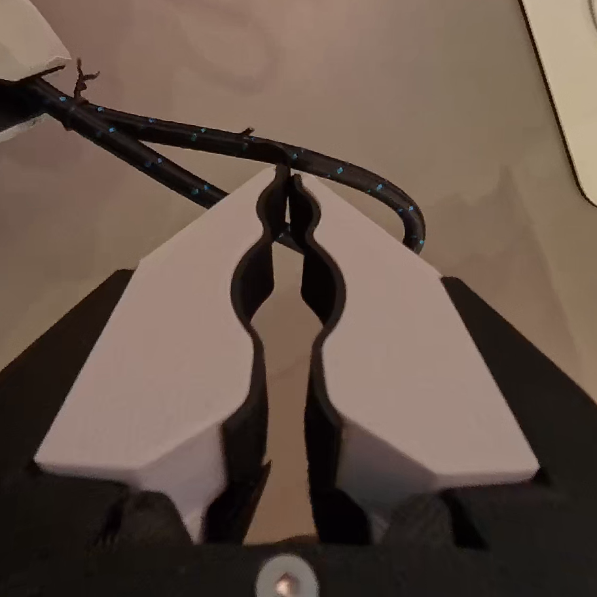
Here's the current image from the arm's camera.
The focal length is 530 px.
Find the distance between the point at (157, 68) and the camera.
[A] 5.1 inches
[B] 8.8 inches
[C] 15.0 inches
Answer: B
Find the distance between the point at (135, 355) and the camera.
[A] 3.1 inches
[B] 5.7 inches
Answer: A
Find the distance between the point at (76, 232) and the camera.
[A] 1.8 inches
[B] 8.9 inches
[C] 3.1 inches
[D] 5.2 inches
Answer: B
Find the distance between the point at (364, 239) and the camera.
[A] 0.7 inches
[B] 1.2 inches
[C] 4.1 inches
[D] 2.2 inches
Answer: C
